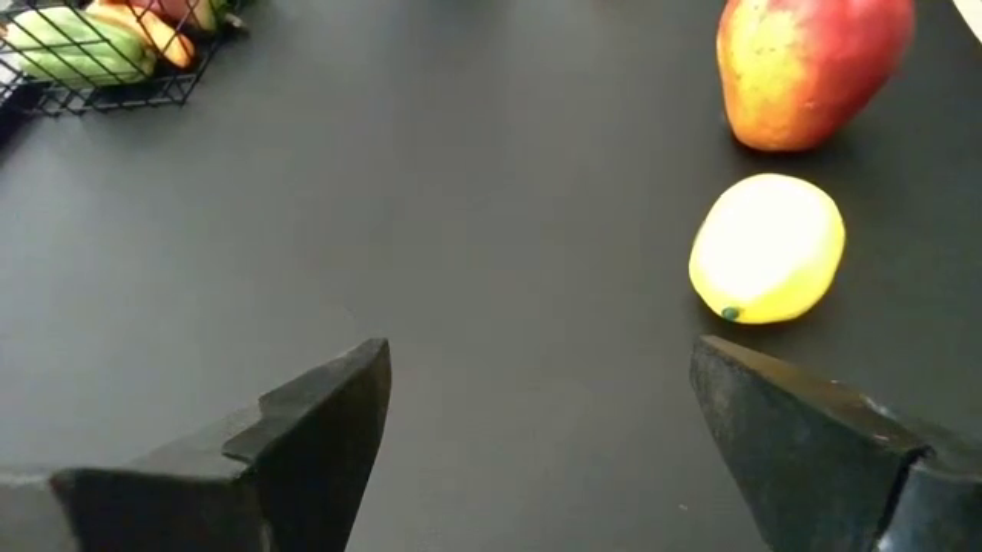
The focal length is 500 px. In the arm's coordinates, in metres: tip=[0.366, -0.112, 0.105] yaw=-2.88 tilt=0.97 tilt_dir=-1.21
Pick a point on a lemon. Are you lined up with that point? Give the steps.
Lemon: pixel (767, 250)
Where the gripper would land, going straight down: (558, 484)
Gap right in the picture ≈ 0.086 m
Gap up in the picture ≈ 0.070 m
Picture right, in the arm's axes = (cos(yaw), sin(yaw)) = (cos(-2.88), sin(-2.88)) = (-0.966, -0.259)
Picture up, in the arm's axes = (-sin(yaw), cos(yaw)) = (0.259, -0.966)
Move = gap right · picture right + gap up · picture up = 0.086 · (-0.966, -0.259) + 0.070 · (0.259, -0.966) = (-0.065, -0.090) m
Goal = tip + move = (0.366, -0.112) + (-0.065, -0.090) = (0.301, -0.202) m
Length of the move = √((-0.065)² + (-0.090)²) = 0.111 m
Lined up (within 0.02 m)? 0.111 ≥ 0.02, so no
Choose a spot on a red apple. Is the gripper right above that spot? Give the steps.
Red apple: pixel (812, 69)
Where the gripper would land, going straight down: (558, 484)
Gap right in the picture ≈ 0.121 m
Gap up in the picture ≈ 0.147 m
Picture right, in the arm's axes = (cos(yaw), sin(yaw)) = (cos(-2.88), sin(-2.88)) = (-0.966, -0.259)
Picture up, in the arm's axes = (-sin(yaw), cos(yaw)) = (0.259, -0.966)
Move = gap right · picture right + gap up · picture up = 0.121 · (-0.966, -0.259) + 0.147 · (0.259, -0.966) = (-0.079, -0.173) m
Goal = tip + move = (0.366, -0.112) + (-0.079, -0.173) = (0.287, -0.285) m
Length of the move = √((-0.079)² + (-0.173)²) = 0.190 m
Lined up (within 0.02 m)? 0.190 ≥ 0.02, so no
